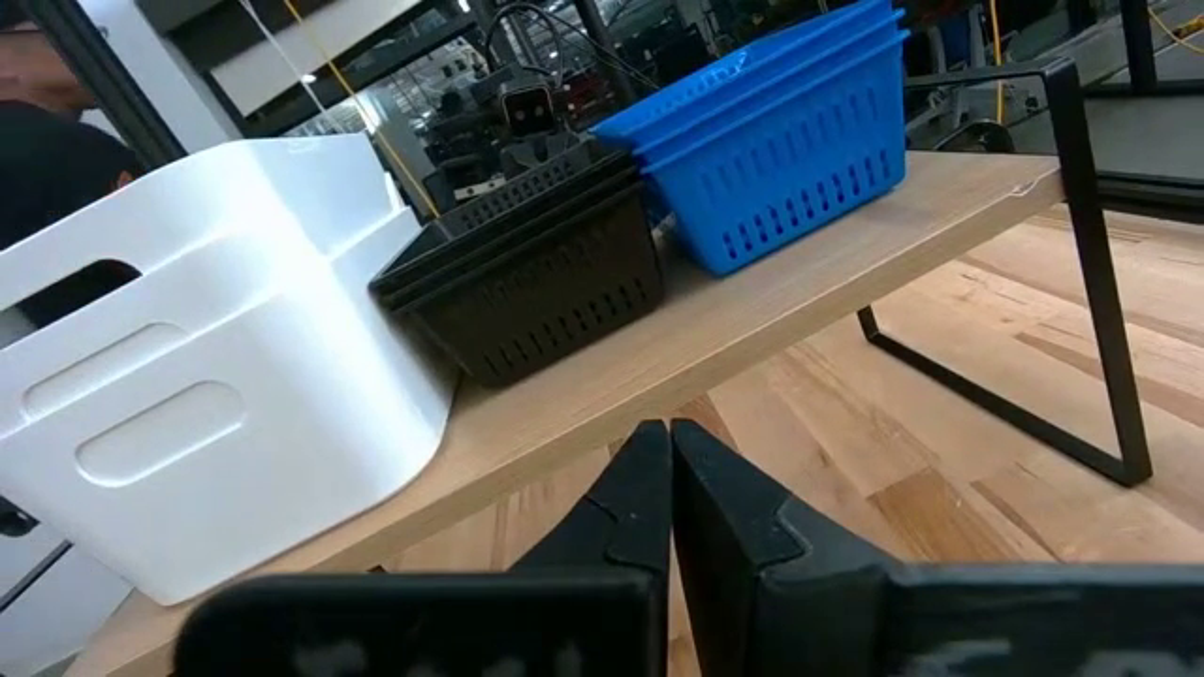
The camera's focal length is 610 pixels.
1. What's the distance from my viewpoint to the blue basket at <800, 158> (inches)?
9.5 in
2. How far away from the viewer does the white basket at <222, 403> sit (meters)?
0.201 m
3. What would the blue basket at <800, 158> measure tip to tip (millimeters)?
100 mm
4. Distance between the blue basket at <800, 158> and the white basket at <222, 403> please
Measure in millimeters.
227 mm
